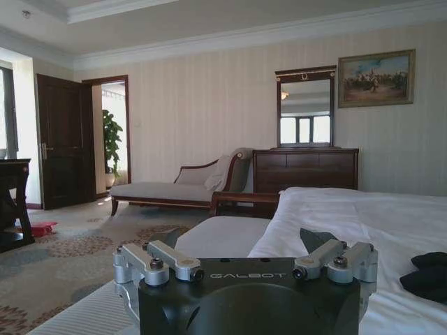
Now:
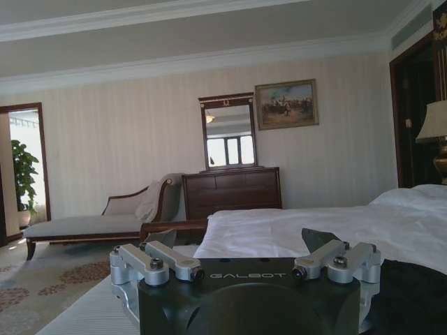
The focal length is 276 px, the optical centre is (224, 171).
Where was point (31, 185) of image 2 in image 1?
[116, 151]
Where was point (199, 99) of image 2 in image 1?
[276, 72]
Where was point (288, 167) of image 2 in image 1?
[368, 150]
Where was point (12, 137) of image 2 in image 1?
[103, 107]
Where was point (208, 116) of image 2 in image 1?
[282, 93]
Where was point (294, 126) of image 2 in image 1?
[381, 104]
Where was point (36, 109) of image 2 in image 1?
[123, 81]
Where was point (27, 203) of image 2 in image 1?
[112, 167]
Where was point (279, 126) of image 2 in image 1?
[363, 104]
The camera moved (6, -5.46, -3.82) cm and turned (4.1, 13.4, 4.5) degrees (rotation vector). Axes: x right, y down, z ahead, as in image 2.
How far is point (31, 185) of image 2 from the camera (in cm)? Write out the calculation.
Same point in image 1: (116, 151)
Lens distortion: small
Corrected for the turn = (116, 151) rotated by (-4.1, -13.4, -4.5) degrees = (32, 182)
Parallax in y = 182 - 185 = -3 px, too small to triangulate
Depth by eye: about 442.0 cm
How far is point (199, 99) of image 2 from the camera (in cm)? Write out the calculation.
Same point in image 1: (276, 72)
Lens distortion: small
Corrected for the turn = (276, 72) rotated by (-4.1, -13.4, -4.5) degrees = (204, 94)
Parallax in x = 204 - 199 = 5 px, too small to triangulate
Depth by eye: about 366.3 cm
